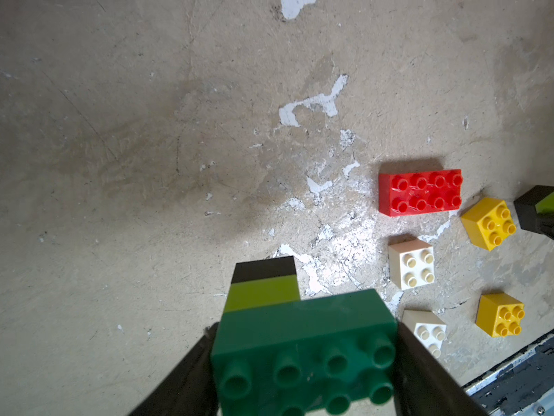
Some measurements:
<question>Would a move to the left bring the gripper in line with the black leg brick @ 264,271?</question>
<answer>yes</answer>
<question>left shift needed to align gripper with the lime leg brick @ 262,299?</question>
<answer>yes</answer>
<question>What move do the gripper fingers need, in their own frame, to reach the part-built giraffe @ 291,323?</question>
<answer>left by 7 mm / up by 16 mm / back by 7 mm</answer>
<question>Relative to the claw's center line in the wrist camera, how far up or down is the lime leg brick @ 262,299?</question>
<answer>up by 11 mm</answer>
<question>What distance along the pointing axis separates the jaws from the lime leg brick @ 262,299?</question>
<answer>approx. 8 mm</answer>
